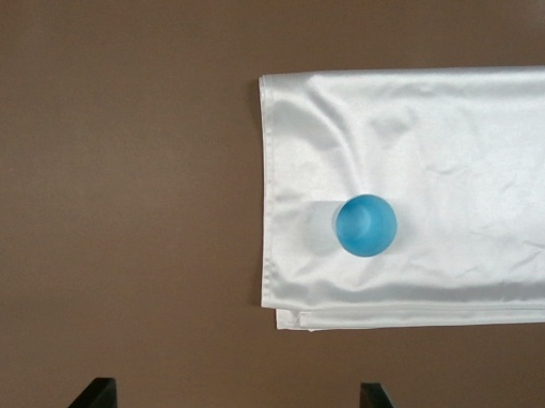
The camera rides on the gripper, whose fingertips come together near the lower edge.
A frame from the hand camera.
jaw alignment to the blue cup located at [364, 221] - Right 12.7cm, up 6.1cm
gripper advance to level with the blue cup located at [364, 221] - 32.9cm
